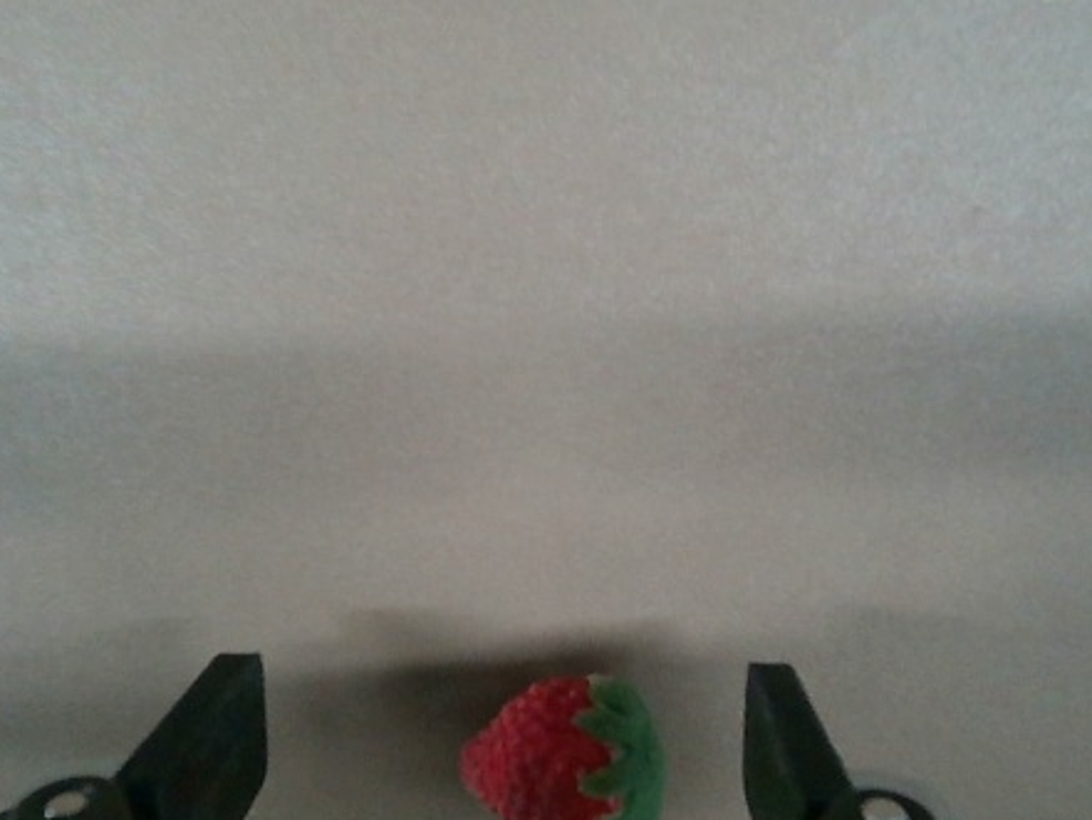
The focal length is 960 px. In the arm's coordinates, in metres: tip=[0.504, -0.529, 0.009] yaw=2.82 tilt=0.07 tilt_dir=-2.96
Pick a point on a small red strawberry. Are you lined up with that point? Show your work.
Small red strawberry: pixel (565, 764)
Going straight down, the gripper lands at: (504, 727)
Offset right in the image ≈ 0.010 m
Offset up in the image ≈ -0.001 m
Image right, in the arm's axes = (cos(yaw), sin(yaw)) = (cos(2.82), sin(2.82)) = (-0.949, 0.316)
Image up, in the arm's axes = (-sin(yaw), cos(yaw)) = (-0.316, -0.949)
Move = offset right * image right + offset up * image up = 0.010 * (-0.949, 0.316) + (-0.001) * (-0.316, -0.949) = (-0.009, 0.004) m
Goal = tip + move = (0.504, -0.529) + (-0.009, 0.004) = (0.495, -0.525) m
Distance to move = sqrt((-0.009)^2 + 0.004^2) = 0.010 m
Lined up (within 0.02 m)? 0.010 < 0.02, so yes
